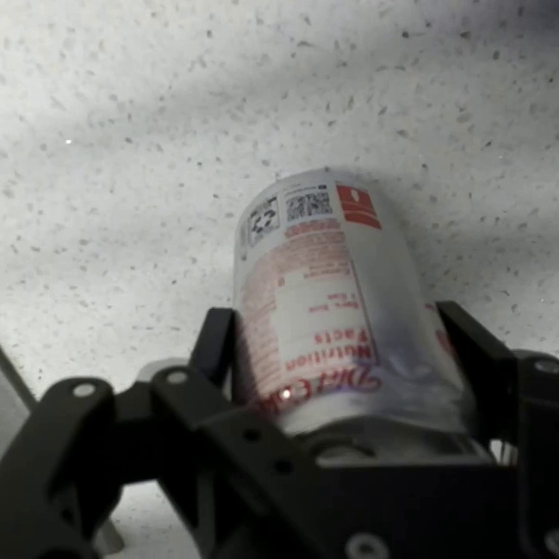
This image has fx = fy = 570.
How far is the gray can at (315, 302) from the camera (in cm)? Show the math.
True span: about 5.4 cm
Edge pixels: (233, 303), (432, 301)
Span in the image = sqrt((432 - 233)^2 + (303 - 301)^2) = 199 px
Depth = focal length * true span / span in the image = 570 * 5.4 / 199 = 15.5 cm
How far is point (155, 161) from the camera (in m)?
0.190
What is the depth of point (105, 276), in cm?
21.8
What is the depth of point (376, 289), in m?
0.143
